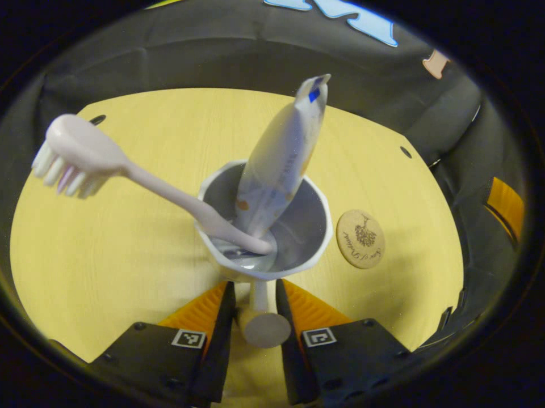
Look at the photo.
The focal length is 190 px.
Prompt: Tell me the distance from the camera to the surface at column 358, row 264.
A: 9.0 inches
B: 4.3 inches
Response: A

Prompt: Tell me the distance from the camera to the surface at column 377, row 316.
A: 4.2 inches
B: 25.3 inches
C: 7.6 inches
D: 13.9 inches
Response: C

Prompt: Tell me the distance from the camera to the surface at column 311, row 298.
A: 4.5 inches
B: 2.4 inches
Response: A

Prompt: Tell me the distance from the camera to the surface at column 385, row 126.
A: 11.0 inches
B: 5.6 inches
C: 2.9 inches
D: 21.6 inches
Response: D

